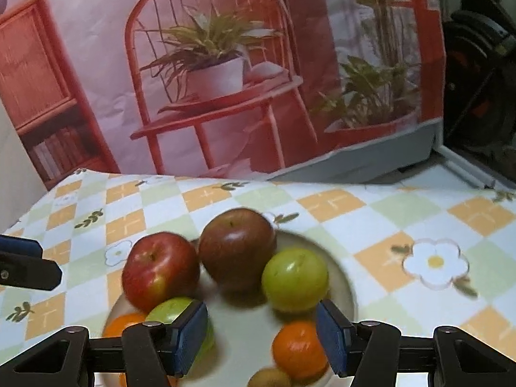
What would you say the width of the dark red apple is?
a) 4 cm b) 3 cm c) 6 cm d) 8 cm
c

Need depth of the small brown fruit from the camera.
a) 13 cm b) 19 cm c) 29 cm d) 9 cm
b

How distant is the dark red apple at (238,246) from the cream plate at (347,283)?
a) 19 cm b) 5 cm c) 13 cm d) 8 cm
d

Estimate the real-world distance between the small brown fruit at (271,386) and the table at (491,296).
a) 17 cm b) 36 cm
a

